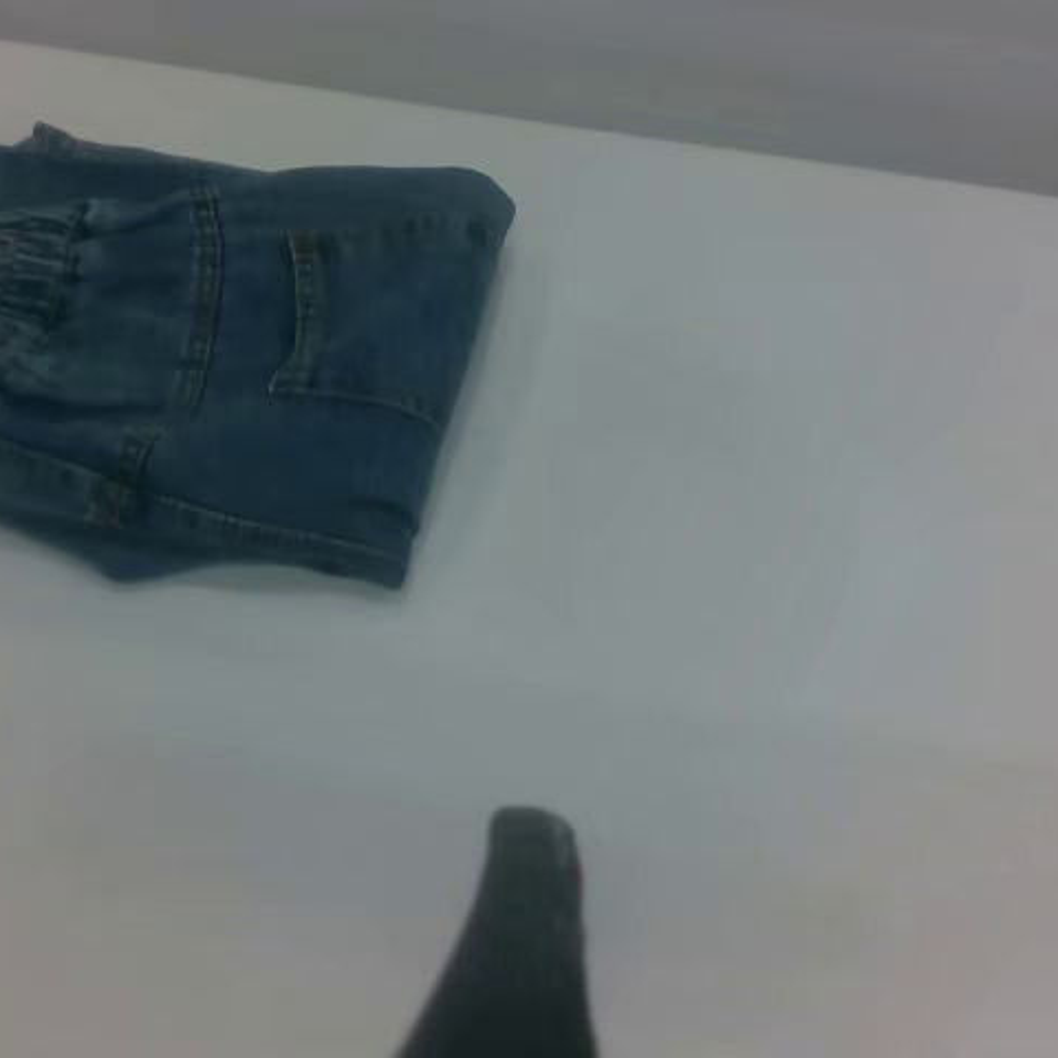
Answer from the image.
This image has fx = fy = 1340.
Width of the pocket located at [389, 298] greater than 4 cm?
A) No B) Yes
B) Yes
